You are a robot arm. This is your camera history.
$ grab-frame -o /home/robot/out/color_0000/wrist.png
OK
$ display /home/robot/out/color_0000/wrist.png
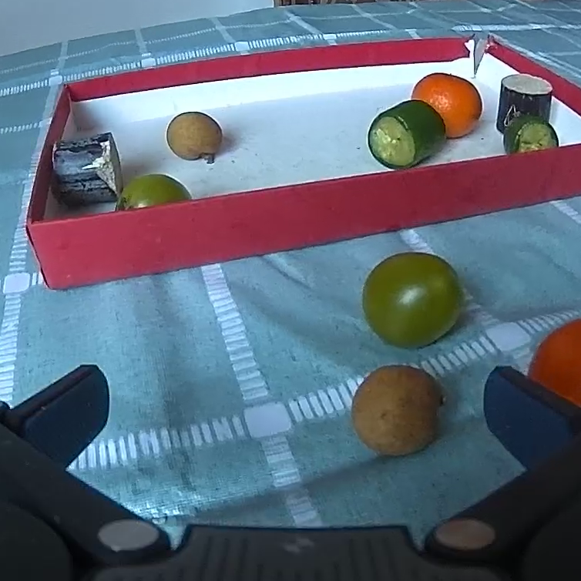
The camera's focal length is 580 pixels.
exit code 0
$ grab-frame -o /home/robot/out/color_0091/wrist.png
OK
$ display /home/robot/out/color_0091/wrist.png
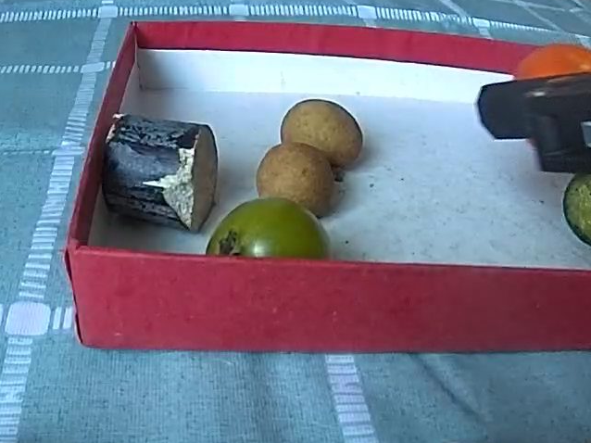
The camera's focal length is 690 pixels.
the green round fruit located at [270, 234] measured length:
2.9 cm
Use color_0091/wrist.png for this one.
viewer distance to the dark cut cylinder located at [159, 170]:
20.9 cm
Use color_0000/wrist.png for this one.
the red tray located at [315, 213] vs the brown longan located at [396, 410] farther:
The red tray
